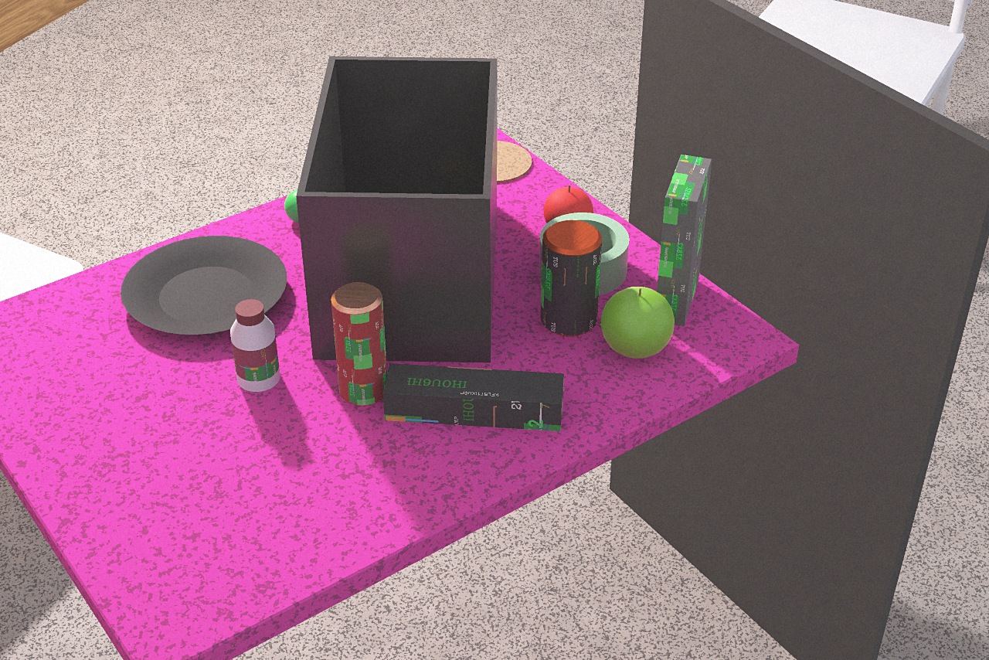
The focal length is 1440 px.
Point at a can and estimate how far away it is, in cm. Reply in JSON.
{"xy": [359, 342], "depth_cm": 149.9}
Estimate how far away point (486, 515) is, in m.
1.452
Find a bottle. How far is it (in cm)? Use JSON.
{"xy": [254, 348], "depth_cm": 153.9}
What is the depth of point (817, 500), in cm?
221.1
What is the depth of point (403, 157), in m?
1.792
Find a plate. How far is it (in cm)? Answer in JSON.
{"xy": [202, 284], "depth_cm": 172.3}
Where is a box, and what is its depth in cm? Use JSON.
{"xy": [683, 234], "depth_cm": 158.9}
